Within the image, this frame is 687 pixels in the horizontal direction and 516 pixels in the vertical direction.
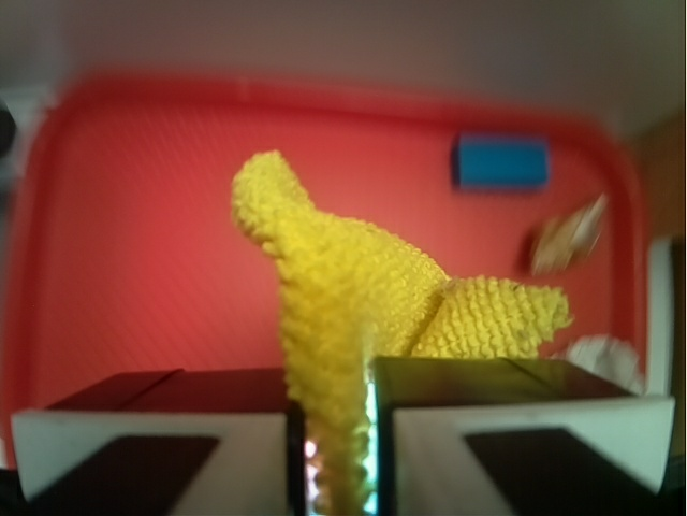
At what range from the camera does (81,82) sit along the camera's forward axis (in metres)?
0.22

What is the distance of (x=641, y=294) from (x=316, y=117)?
9.35 inches

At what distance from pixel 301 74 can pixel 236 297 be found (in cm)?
14.9

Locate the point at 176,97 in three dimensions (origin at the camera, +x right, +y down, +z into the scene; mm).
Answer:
(-96, -106, 220)

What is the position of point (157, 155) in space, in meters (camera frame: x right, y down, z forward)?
(-0.106, -0.068, 0.218)

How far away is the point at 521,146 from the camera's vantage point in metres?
0.23

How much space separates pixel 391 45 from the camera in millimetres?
231

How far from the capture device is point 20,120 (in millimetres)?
219

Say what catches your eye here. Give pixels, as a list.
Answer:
- yellow cloth [354, 291]

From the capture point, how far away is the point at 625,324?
0.21 m

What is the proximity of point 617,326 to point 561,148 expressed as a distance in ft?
0.41

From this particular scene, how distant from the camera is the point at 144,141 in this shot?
21.9cm

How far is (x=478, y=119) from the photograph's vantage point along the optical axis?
0.23m

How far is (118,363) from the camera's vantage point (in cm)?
20.5

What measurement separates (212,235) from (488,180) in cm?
17.8
